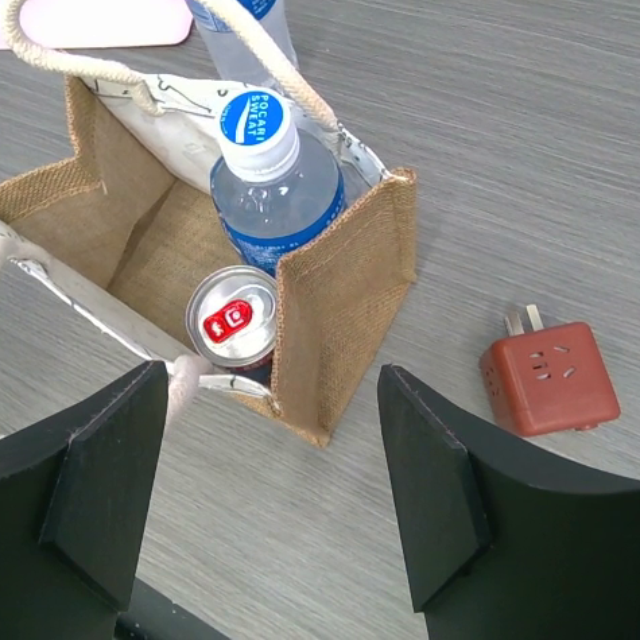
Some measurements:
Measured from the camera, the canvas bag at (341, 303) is 31.9 cm away.
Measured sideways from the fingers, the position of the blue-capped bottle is 0.6 cm left.
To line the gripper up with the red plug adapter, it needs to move 15.2 cm right.
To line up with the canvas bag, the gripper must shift right.
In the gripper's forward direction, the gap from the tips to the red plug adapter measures 8.0 cm.
